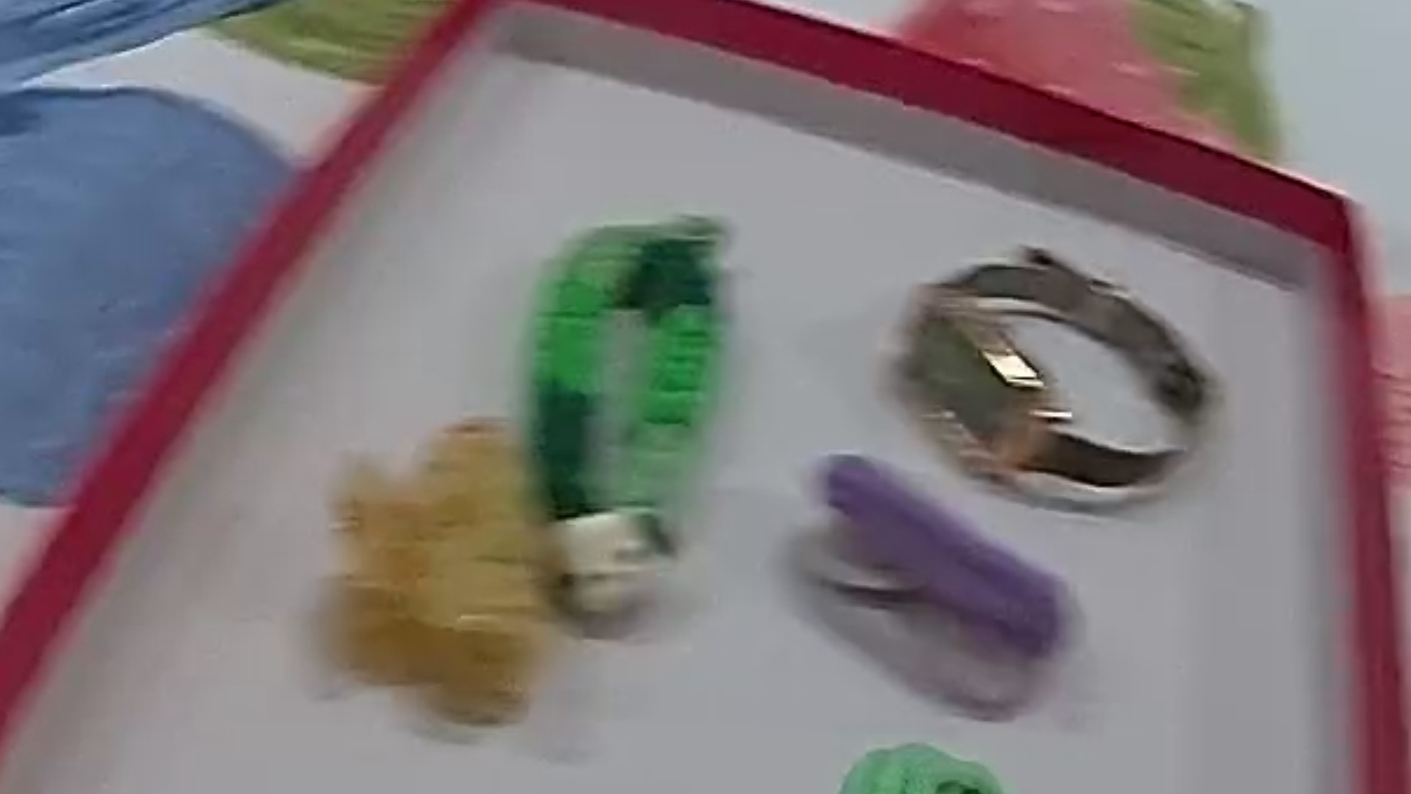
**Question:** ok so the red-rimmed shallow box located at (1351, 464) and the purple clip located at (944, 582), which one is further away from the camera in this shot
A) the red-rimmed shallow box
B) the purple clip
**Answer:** A

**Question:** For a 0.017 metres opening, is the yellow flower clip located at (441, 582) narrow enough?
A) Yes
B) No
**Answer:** B

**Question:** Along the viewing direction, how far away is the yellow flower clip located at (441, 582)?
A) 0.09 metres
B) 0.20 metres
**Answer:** B

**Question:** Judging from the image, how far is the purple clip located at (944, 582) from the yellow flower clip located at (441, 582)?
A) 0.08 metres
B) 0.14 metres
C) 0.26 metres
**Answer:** A

